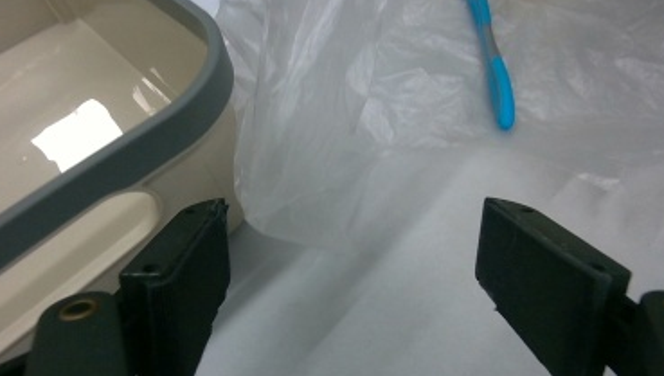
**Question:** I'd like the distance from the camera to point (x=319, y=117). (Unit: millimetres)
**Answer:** I'd say 227 millimetres.

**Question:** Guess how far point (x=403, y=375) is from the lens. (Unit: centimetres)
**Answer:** I'd say 15.5 centimetres.

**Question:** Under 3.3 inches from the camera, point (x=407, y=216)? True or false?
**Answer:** false

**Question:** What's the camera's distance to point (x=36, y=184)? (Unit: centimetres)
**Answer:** About 21.4 centimetres.

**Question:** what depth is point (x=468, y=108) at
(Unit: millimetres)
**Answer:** I'd estimate 223 millimetres.

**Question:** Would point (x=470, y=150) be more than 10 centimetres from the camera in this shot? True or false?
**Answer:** true

